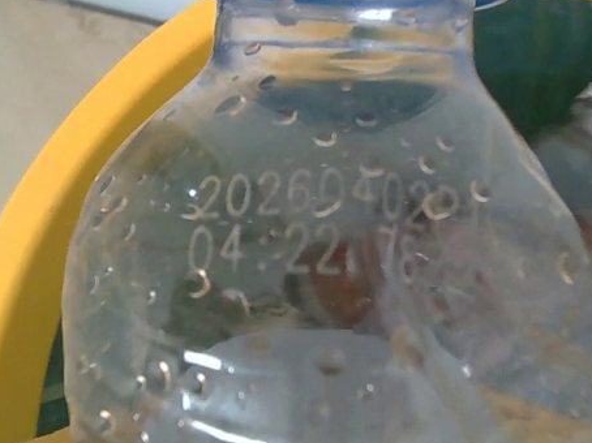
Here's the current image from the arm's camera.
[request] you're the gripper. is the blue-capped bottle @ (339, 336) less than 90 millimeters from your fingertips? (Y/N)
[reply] Y
